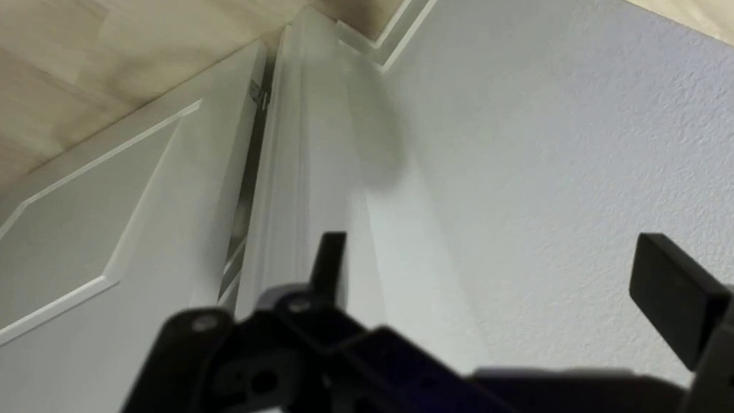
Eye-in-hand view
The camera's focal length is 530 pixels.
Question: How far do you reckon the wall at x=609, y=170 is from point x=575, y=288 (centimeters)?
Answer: That's roughly 12.6 cm.

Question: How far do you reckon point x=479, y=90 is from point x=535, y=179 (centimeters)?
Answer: That's roughly 26.2 cm.

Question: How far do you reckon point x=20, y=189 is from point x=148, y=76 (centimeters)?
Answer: That's roughly 43.5 cm.

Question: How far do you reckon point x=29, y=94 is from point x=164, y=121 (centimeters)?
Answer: That's roughly 46.2 cm.

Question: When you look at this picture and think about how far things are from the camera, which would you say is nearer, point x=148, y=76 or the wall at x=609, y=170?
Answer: The wall at x=609, y=170 is nearer.

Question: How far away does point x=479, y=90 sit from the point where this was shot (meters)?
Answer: The camera is 0.819 m from point x=479, y=90.

